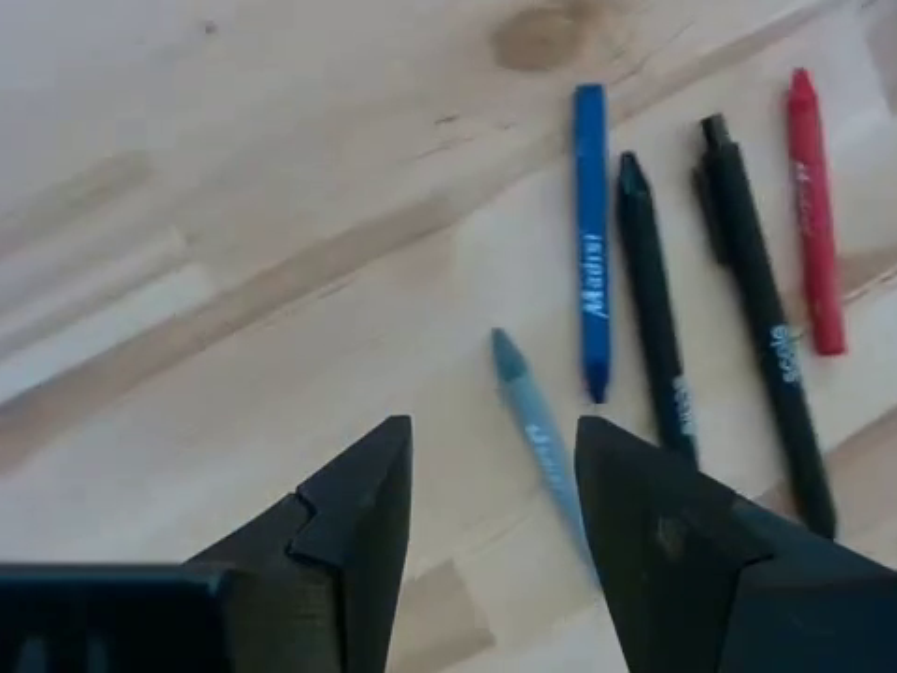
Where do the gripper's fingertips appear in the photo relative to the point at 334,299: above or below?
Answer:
below
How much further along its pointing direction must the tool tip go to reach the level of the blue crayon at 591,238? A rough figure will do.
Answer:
3 in
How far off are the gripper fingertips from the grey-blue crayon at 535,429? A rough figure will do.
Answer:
3 in
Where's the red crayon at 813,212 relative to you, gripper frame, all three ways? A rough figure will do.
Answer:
right by 4 in, up by 1 in, forward by 4 in
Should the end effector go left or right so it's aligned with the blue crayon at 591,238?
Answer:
right
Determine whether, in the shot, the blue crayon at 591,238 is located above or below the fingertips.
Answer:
above
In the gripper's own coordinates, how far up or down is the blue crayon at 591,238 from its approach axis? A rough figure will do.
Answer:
up by 1 in
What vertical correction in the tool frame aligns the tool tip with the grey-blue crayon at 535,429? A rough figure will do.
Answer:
down by 1 in
